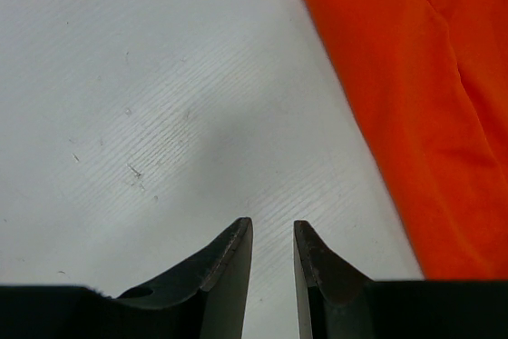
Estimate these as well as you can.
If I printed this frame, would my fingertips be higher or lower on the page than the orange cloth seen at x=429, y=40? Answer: The fingertips are lower in the frame.
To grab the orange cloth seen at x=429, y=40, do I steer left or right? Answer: For the orange cloth seen at x=429, y=40, it's right.
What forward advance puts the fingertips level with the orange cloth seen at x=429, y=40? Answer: Approximately 19.0 cm.
